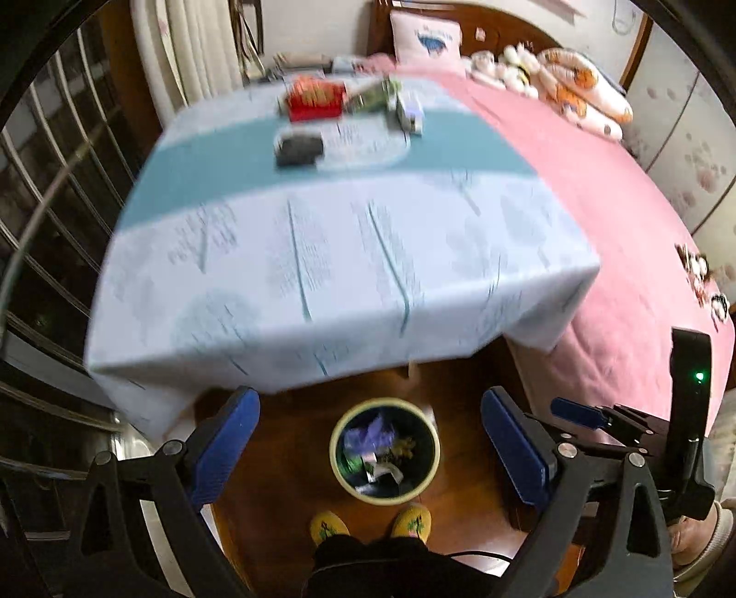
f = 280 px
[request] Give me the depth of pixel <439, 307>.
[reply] 256 millimeters.
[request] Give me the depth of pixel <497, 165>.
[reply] 369 millimeters.
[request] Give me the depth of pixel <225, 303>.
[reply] 235 millimeters.
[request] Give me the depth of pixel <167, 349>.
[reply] 210 millimeters.
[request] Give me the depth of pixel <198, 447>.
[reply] 67 millimeters.
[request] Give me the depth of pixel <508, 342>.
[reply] 663 millimeters.
